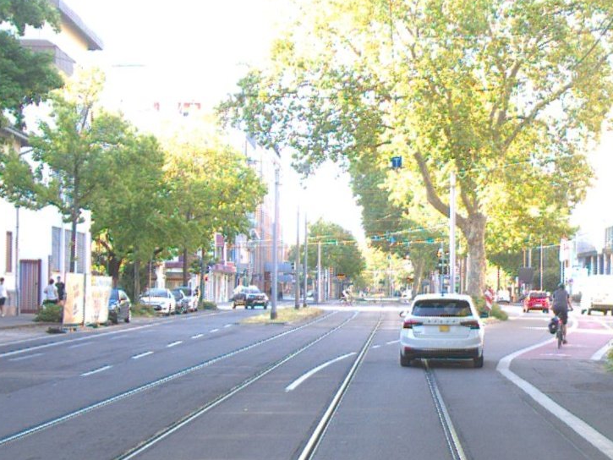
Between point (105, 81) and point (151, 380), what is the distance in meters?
34.9

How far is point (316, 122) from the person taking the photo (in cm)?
6806

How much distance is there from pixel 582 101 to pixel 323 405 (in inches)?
1882

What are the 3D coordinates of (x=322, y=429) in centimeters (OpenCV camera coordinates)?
(18, 211, 1515)

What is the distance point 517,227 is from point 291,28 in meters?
17.5

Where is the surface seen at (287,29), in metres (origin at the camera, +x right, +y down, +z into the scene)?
(-0.84, -9.22, 66.55)

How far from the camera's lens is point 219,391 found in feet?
65.1

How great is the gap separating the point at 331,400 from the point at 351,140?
54.4 m

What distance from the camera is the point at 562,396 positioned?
64.6 feet

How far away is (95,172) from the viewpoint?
57164mm

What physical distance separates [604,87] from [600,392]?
4662cm

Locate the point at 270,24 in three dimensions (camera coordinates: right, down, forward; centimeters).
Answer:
(-178, -985, 6959)

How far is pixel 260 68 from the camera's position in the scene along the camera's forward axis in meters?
67.5

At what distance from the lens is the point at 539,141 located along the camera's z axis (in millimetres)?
64439

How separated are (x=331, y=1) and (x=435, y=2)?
14.8 ft

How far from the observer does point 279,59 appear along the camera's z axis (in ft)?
216

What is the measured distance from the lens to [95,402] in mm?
18471

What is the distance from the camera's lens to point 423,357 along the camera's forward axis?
29990 millimetres
